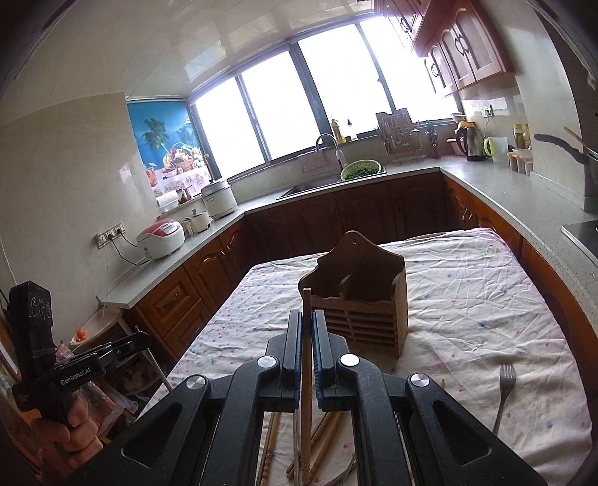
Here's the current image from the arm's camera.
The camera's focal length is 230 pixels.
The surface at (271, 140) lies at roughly two hundred twelve centimetres from the camera.
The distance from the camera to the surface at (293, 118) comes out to one hundred ninety-four centimetres.
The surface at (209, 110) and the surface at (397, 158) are two hundred eight centimetres apart.
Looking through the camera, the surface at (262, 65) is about one hundred seventy-one centimetres away.
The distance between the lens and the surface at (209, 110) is two hundred eight centimetres.
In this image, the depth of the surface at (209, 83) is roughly one hundred eighty-six centimetres.
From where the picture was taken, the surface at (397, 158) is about one hundred fifty-three centimetres away.
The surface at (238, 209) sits one hundred eighty-nine centimetres from the camera.
